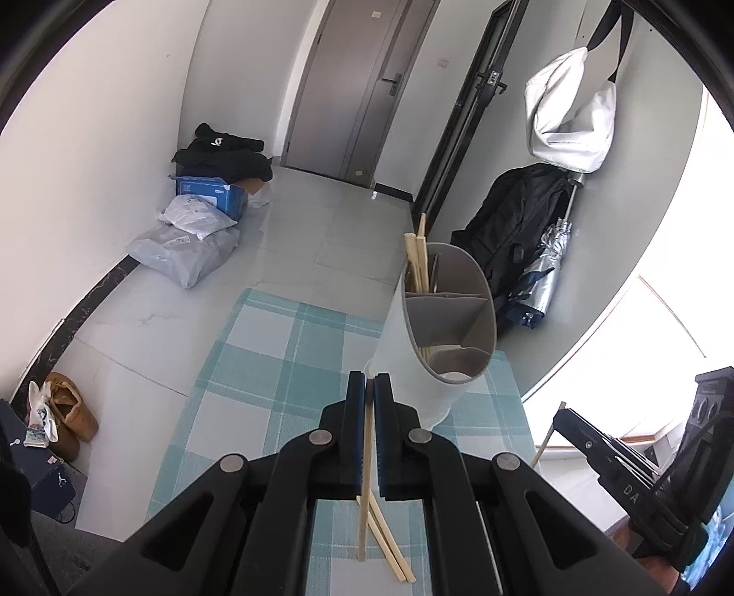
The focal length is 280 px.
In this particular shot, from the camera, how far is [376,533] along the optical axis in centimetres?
20.2

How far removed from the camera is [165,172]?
2.794 ft

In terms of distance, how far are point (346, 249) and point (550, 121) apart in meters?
1.17

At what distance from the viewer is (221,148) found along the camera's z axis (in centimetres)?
94.0

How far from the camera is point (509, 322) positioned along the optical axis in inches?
22.67

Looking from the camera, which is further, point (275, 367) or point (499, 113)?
point (499, 113)

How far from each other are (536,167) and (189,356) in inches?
39.92

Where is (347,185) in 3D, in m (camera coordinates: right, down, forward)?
(-0.157, -1.109, 2.278)

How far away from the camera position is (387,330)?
27.0cm

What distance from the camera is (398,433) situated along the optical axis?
77mm

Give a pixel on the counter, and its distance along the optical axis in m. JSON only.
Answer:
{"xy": [257, 366], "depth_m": 0.305}

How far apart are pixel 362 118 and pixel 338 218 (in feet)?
3.49

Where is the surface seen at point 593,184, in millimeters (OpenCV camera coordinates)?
(448, -253, 378)

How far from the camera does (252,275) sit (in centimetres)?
106.0

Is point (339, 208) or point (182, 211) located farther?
point (339, 208)

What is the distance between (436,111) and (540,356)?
2212 millimetres

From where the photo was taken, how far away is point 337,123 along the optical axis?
6.521ft

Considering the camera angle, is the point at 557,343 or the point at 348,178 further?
the point at 348,178
